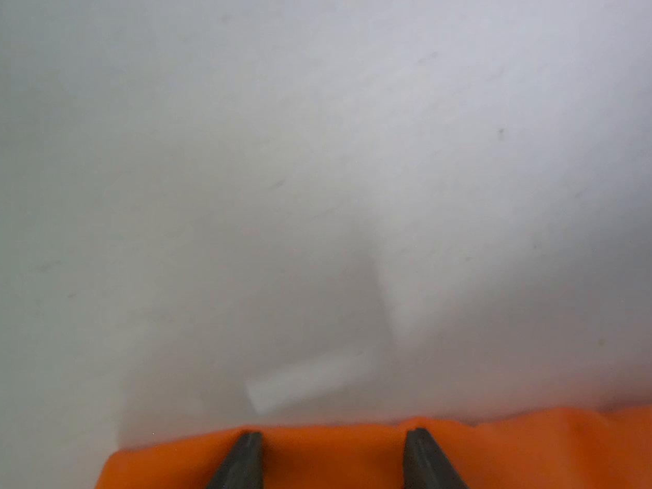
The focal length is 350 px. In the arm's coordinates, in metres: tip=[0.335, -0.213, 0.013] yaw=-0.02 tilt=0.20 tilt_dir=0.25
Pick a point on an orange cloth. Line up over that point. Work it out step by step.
Orange cloth: at (331, 484)
Where the gripper would land: (338, 445)
Gap right in the picture ≈ -0.004 m
Gap up in the picture ≈ -0.004 m
Picture right, in the arm's axes = (cos(yaw), sin(yaw)) = (cos(-0.02), sin(-0.02)) = (1.000, -0.020)
Picture up, in the arm's axes = (-sin(yaw), cos(yaw)) = (0.020, 1.000)
Move = gap right · picture right + gap up · picture up = -0.004 · (1.000, -0.020) + (-0.004) · (0.020, 1.000) = (-0.004, -0.004) m
New position = tip + move = (0.335, -0.213) + (-0.004, -0.004) = (0.331, -0.217) m
Length of the move = √((-0.004)² + (-0.004)²) = 0.006 m
Lined up before moving (within 0.02 m)? 0.006 < 0.02, so yes
